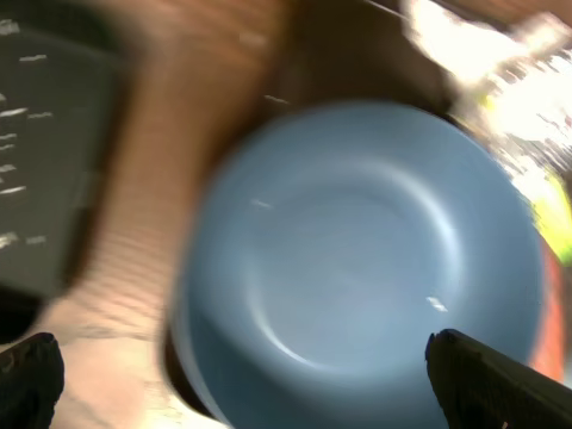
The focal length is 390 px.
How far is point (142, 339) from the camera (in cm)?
24.5
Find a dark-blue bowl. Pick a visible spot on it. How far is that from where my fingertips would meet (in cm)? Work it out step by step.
Where the fingertips would meet: at (238, 352), depth ≈ 9.5 cm
Dark-blue bowl: at (365, 248), depth ≈ 25.1 cm
Forward = object depth - fingertip depth = 25.1 - 9.5 = 15.6 cm
Right of the fingertips ≈ 8.0 cm
Down from the fingertips ≈ -1.2 cm
Total distance = sqrt(forward^2 + right^2 + down^2) = sqrt(15.6^2 + 8.0^2 + (-1.2)^2) = 17.6 cm
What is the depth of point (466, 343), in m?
0.081
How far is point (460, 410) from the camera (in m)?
0.079
